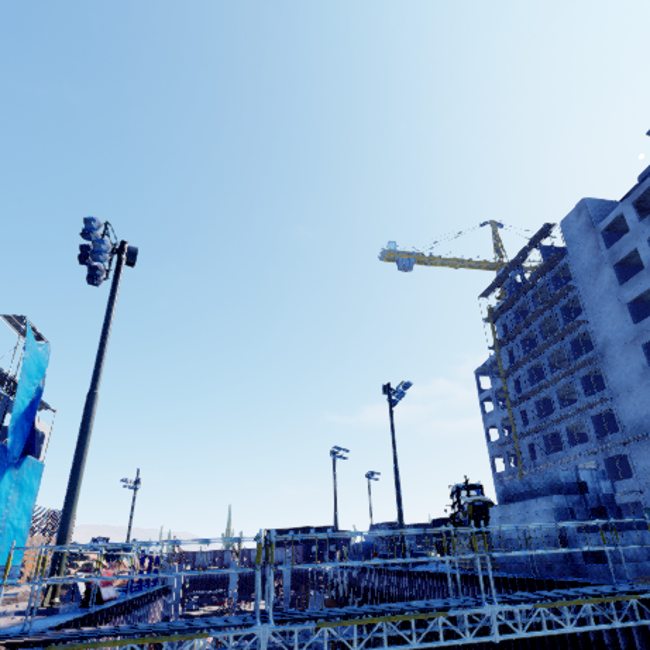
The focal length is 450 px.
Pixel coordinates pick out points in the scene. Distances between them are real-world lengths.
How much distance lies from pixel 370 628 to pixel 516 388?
3485cm

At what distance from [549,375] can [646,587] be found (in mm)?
43817

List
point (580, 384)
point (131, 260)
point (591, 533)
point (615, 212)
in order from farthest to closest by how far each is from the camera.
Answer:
point (580, 384) > point (615, 212) > point (131, 260) > point (591, 533)

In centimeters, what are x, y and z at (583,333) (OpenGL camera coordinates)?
(2620, -94, -4406)

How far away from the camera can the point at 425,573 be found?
825 inches

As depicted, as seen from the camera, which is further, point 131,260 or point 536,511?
point 131,260

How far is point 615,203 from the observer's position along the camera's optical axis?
45.2 meters

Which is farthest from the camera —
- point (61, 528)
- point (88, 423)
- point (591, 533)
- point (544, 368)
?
point (544, 368)

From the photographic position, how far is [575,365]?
1681 inches

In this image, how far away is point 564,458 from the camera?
142 feet

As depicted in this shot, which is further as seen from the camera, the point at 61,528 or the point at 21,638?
the point at 61,528

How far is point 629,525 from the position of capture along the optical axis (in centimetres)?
1235

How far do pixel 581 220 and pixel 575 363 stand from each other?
1481 cm

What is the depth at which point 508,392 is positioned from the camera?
184ft

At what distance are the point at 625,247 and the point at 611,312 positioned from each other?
19.5ft

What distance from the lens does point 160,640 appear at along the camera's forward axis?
693cm

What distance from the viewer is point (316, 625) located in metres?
7.31

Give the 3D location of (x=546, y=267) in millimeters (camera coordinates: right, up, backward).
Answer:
(24667, 6302, -48722)

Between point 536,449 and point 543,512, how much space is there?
41269 mm

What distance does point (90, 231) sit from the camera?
15.7 metres

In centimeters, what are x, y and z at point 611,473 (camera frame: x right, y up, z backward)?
(2674, -1385, -4009)

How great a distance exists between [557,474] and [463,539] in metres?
7.83

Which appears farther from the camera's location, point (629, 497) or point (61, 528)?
point (629, 497)
